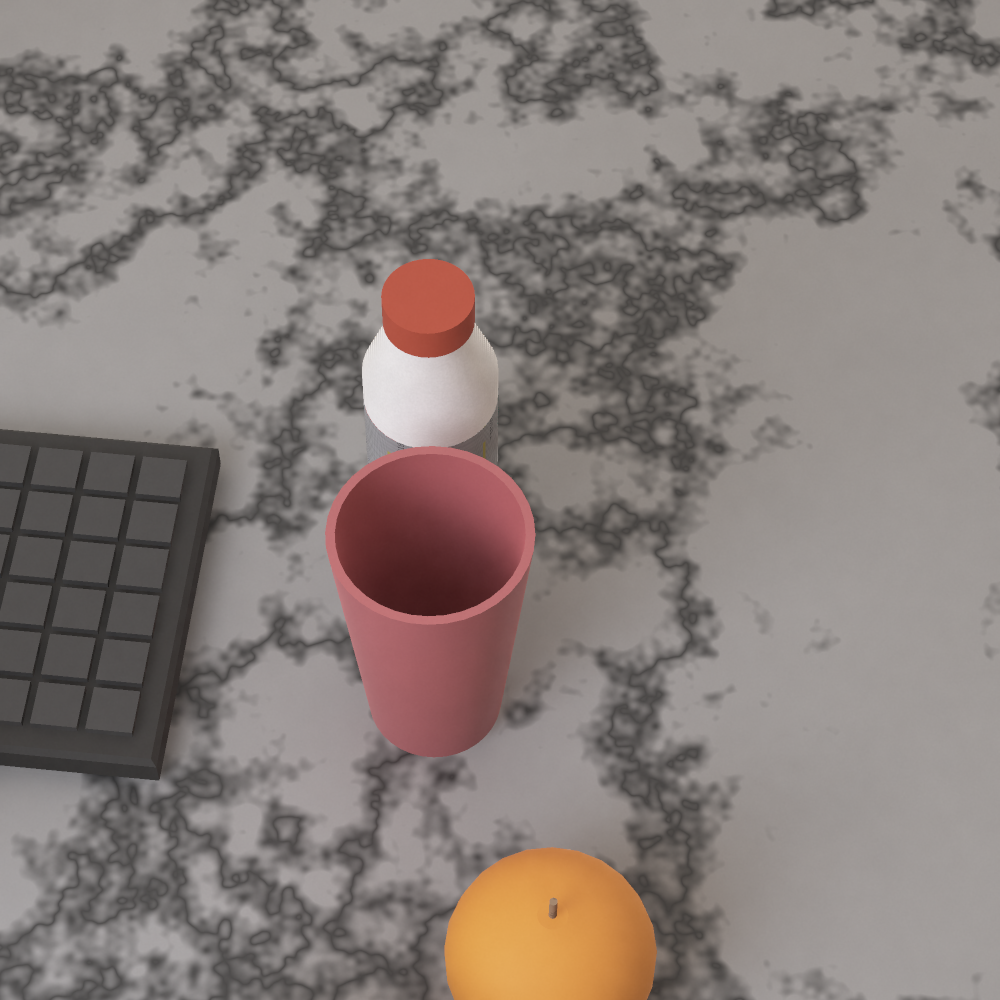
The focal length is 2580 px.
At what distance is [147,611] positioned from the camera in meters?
0.896

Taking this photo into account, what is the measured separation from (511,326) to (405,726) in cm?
18.9

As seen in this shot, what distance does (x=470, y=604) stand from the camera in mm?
880

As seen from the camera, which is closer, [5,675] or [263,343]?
[5,675]

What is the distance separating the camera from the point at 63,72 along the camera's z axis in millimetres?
1052

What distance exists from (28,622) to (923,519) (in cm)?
32.3

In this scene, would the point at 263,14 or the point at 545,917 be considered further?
the point at 263,14

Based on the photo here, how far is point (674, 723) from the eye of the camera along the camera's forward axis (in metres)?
0.892

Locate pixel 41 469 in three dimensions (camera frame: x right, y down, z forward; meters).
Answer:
(-0.165, -0.011, 0.927)

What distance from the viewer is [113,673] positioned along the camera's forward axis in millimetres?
882

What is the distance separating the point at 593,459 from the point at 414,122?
0.177 m

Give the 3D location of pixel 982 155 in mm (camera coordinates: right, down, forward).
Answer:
(193, -138, 1031)

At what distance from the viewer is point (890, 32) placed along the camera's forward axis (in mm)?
1067

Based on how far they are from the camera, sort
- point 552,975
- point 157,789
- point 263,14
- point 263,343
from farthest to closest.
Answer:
point 263,14, point 263,343, point 157,789, point 552,975

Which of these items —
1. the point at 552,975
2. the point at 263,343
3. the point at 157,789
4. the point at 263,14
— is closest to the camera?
the point at 552,975

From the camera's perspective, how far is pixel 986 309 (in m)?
0.990

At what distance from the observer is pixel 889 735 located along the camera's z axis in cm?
89.1

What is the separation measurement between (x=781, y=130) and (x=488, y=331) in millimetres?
155

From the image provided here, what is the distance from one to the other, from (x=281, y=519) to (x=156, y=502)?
0.151 feet

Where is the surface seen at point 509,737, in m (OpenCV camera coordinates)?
(0.003, 0.082, 0.889)

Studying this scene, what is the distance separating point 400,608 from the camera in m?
0.883

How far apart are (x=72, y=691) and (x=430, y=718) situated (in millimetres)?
125

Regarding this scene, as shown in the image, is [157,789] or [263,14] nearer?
[157,789]
